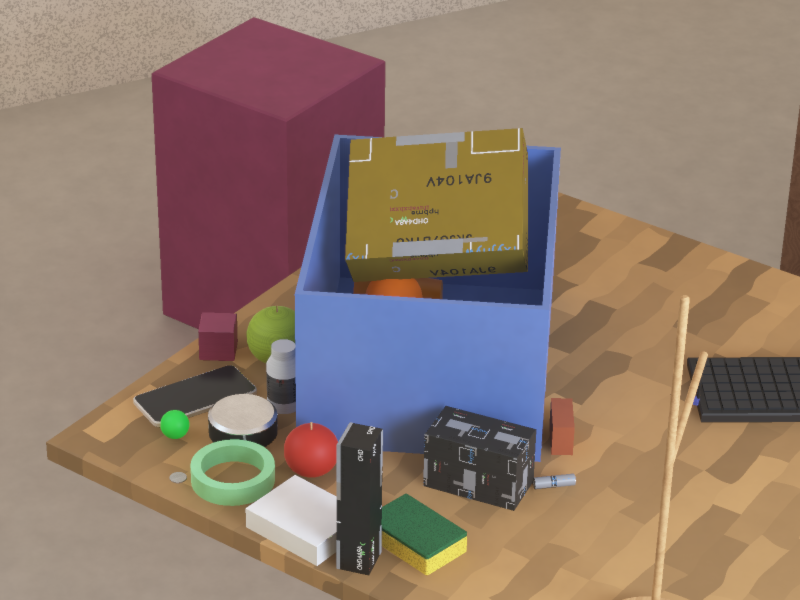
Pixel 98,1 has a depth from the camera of 541 cm.
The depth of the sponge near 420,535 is 262 cm.
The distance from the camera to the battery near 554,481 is 274 cm.
